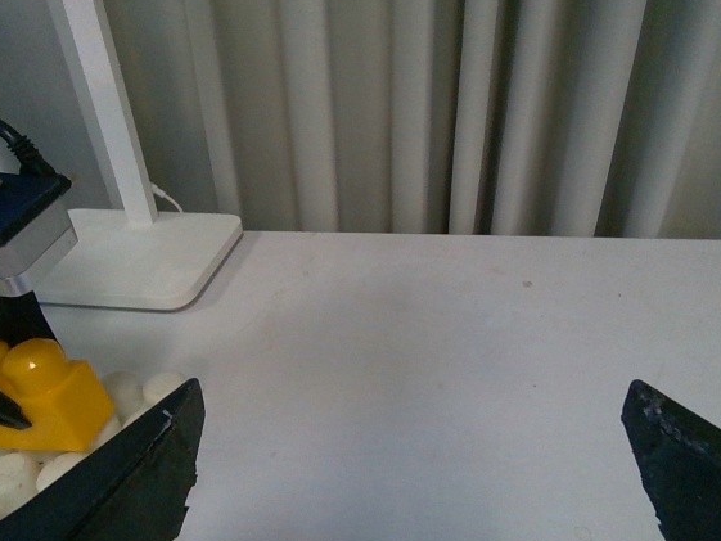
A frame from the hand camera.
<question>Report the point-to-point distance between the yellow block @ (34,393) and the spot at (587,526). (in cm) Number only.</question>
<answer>27.5</answer>
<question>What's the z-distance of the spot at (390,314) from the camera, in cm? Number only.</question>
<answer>41.5</answer>
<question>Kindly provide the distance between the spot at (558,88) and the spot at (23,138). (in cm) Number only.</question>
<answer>45.3</answer>
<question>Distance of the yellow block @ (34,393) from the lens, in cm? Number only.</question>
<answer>23.7</answer>
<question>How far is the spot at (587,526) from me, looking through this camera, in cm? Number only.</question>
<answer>25.0</answer>
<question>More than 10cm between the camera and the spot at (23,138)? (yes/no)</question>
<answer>Yes</answer>
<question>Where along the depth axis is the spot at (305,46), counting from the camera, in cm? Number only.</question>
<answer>48.8</answer>
